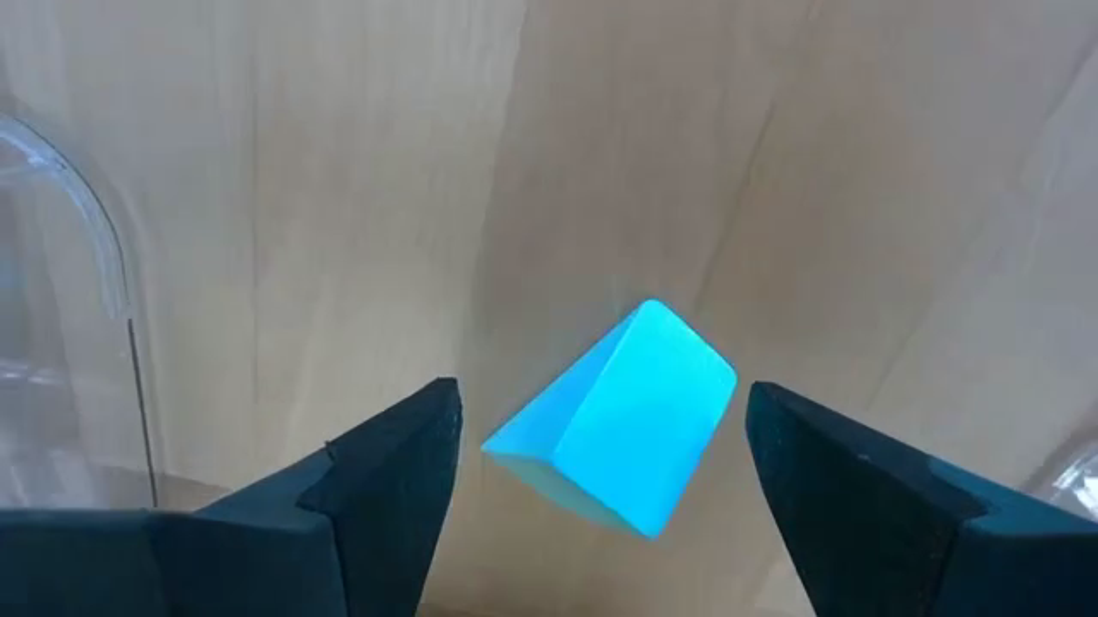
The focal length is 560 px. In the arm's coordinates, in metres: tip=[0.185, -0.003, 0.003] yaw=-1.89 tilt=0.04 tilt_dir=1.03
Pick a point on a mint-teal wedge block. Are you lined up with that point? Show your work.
Mint-teal wedge block: pixel (613, 417)
Where the gripper would land: (605, 411)
Offset right in the picture: about 0.001 m
Offset up in the picture: about 0.000 m
Picture right, in the arm's axes = (cos(yaw), sin(yaw)) = (cos(-1.89), sin(-1.89)) = (-0.314, -0.949)
Picture up, in the arm's axes = (-sin(yaw), cos(yaw)) = (0.949, -0.314)
Move = offset right * picture right + offset up * picture up = 0.001 * (-0.314, -0.949) + 0.000 * (0.949, -0.314) = (0.000, -0.001) m
Target = tip + move = (0.185, -0.003) + (0.000, -0.001) = (0.185, -0.004) m
Length of the move = sqrt(0.000^2 + (-0.001)^2) = 0.001 m
Lined up (within 0.02 m)? 0.001 < 0.02, so yes
